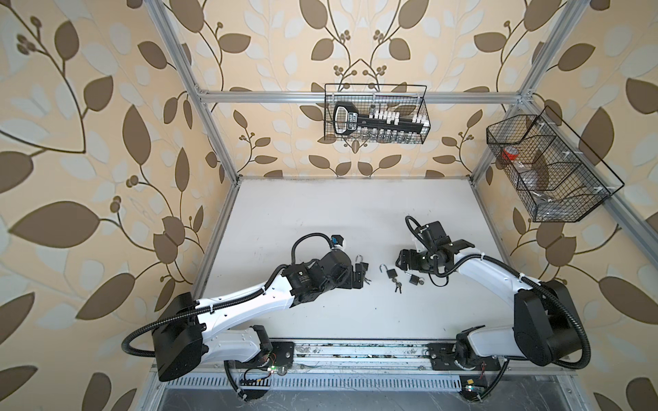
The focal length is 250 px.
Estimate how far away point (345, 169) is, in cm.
123.1
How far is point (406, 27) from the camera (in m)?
0.780
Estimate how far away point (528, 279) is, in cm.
46.8
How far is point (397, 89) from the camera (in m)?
0.924
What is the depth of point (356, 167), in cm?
122.2
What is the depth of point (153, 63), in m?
0.747
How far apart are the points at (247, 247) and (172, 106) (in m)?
0.555
